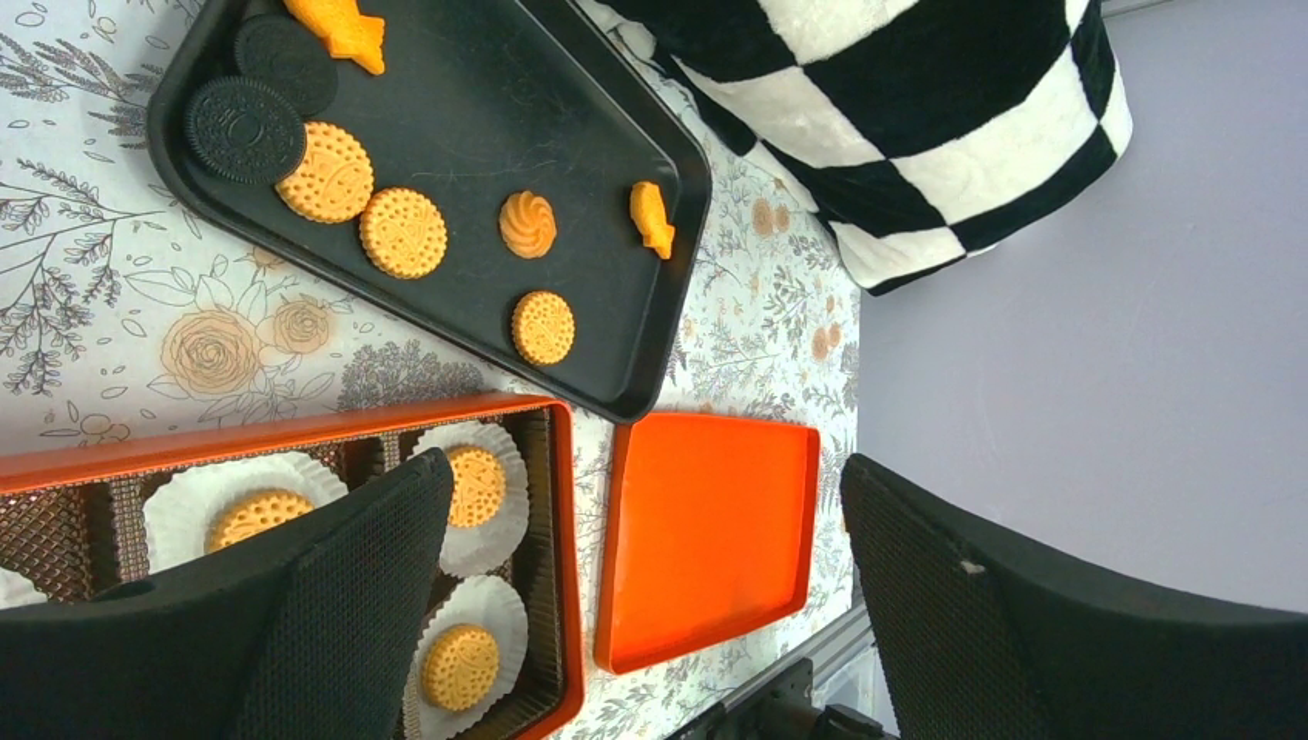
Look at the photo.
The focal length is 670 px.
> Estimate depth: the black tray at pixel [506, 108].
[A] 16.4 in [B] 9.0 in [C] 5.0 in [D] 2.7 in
A
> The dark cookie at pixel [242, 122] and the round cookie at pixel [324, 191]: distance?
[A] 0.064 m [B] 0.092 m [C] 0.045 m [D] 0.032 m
C
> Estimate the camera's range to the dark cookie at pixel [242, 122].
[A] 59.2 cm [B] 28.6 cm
B
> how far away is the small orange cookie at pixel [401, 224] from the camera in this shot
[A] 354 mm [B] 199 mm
A
